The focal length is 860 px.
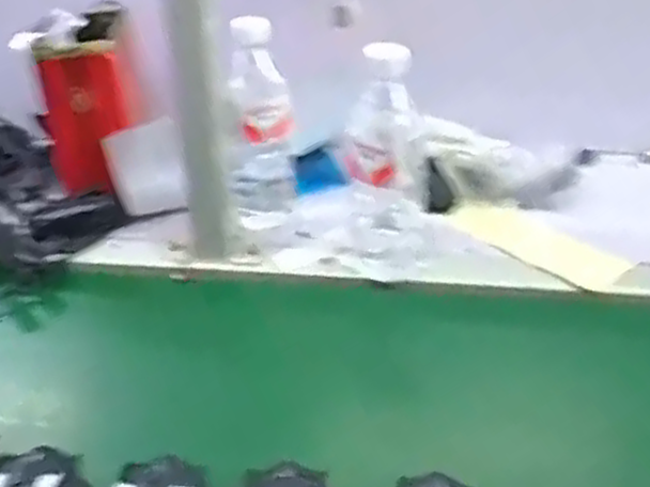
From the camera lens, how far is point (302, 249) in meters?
0.88

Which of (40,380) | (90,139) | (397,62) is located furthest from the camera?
(90,139)

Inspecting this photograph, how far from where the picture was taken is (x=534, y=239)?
911 millimetres

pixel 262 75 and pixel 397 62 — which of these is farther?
pixel 262 75

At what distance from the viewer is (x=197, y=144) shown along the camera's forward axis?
824mm

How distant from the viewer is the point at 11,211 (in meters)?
0.87

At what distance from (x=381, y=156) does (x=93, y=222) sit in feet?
1.15

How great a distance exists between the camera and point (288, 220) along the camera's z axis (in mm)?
948

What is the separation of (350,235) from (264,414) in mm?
202

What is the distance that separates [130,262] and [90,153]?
13.2 cm

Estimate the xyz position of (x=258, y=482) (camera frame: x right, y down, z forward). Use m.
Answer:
(-0.047, 0.164, 0.598)

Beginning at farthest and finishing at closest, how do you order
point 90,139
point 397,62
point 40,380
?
point 90,139 → point 40,380 → point 397,62

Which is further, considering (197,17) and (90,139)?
(90,139)

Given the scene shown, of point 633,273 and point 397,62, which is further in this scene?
point 633,273

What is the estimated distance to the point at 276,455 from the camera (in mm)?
875

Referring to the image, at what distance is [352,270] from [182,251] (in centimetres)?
17.6

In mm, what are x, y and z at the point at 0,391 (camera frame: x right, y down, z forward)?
(-311, 142, 800)

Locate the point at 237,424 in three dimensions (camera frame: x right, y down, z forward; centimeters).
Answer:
(-9.0, 18.4, 88.1)

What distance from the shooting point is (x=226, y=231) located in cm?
87.2

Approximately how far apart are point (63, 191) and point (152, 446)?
1.019ft

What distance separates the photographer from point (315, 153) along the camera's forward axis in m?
1.08

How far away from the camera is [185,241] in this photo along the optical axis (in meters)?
0.88

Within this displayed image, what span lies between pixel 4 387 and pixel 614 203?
2.461 ft
